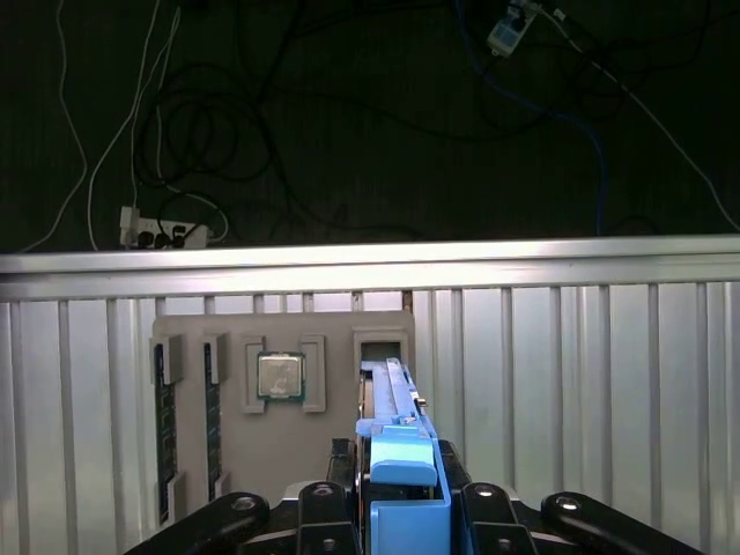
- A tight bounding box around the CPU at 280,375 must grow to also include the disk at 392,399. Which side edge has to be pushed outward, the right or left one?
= right
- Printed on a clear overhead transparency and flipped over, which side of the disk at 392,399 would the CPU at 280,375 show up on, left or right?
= right
